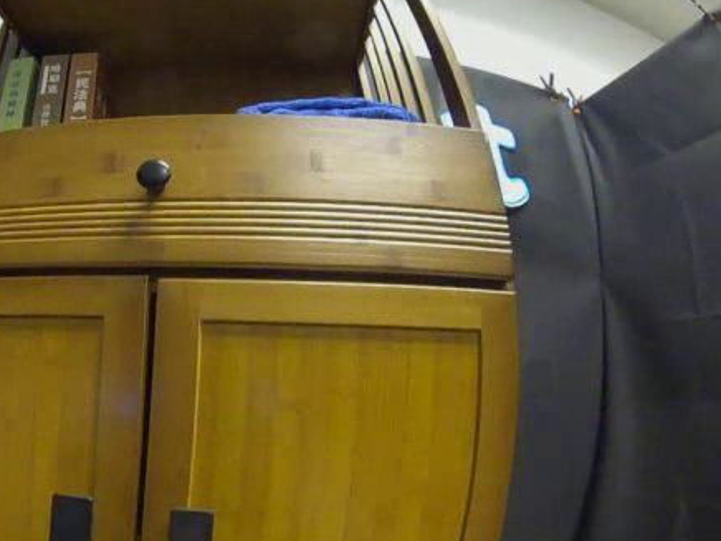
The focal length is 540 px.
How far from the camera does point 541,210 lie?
1.192m

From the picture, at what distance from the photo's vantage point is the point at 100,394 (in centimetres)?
33.2

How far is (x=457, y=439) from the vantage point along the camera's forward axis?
0.380m

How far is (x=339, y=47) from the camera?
0.864 meters

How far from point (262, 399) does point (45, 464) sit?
0.170m

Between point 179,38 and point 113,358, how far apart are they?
0.694m

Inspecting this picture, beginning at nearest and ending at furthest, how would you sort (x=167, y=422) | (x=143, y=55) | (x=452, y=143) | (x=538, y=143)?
(x=167, y=422) → (x=452, y=143) → (x=143, y=55) → (x=538, y=143)

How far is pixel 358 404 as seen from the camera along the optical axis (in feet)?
1.214

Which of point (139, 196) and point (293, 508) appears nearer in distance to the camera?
point (293, 508)

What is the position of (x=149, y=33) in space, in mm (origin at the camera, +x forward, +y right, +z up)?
(767, -296, 460)

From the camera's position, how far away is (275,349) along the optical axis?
36.7cm

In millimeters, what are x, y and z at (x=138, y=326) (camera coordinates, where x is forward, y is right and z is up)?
(351, -158, -45)

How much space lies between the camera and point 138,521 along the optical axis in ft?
1.038

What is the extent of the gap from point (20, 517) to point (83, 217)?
0.892 feet

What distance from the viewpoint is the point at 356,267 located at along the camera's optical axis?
1.305 feet

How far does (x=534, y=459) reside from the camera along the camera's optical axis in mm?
1047

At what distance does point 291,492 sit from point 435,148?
0.329m

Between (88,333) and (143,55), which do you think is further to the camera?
(143,55)

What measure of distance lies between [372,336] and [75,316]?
220 mm

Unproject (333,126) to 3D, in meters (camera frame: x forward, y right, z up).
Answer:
(0.437, -0.014, 0.135)

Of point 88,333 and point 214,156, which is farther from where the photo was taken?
point 214,156

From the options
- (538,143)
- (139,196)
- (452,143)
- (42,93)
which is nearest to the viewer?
(139,196)

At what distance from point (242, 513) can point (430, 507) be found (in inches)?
5.57
